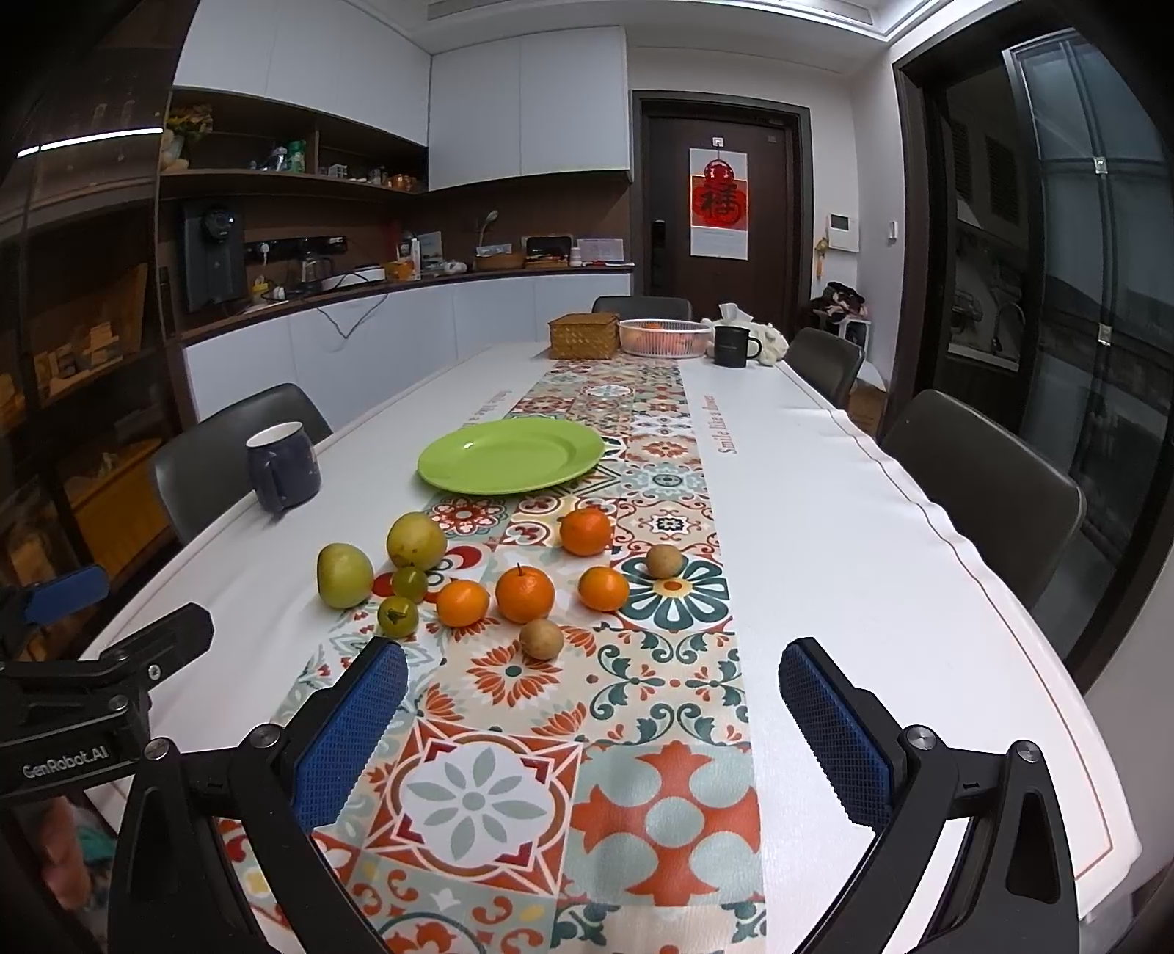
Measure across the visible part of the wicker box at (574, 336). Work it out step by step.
Physical size ≈ 16.8 cm
Opposite edges: (550, 336), (618, 336)
Size in the image = 618 - 550 = 68 px
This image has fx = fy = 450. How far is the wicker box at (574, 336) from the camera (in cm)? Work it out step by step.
Depth = focal length × physical size / size in the image = 450 × 16.8 / 68 = 111.2 cm
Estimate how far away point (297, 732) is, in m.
0.063
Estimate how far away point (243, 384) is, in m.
0.880
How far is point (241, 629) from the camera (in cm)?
27.5
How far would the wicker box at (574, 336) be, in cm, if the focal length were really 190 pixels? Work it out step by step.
Depth = focal length × physical size / size in the image = 190 × 16.8 / 68 = 46.9 cm
